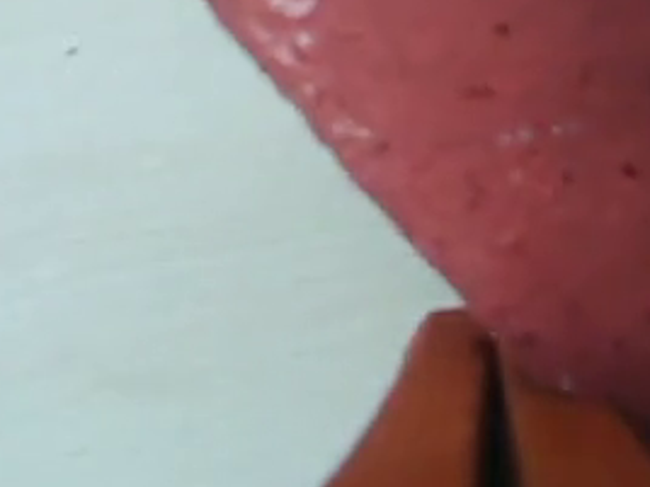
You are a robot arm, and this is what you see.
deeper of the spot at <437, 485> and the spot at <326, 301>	The spot at <326, 301>
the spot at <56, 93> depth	21.6 cm
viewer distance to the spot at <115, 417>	22.4 cm
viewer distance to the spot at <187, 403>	22.5 cm
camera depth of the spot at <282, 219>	22.3 cm
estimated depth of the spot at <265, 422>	22.7 cm
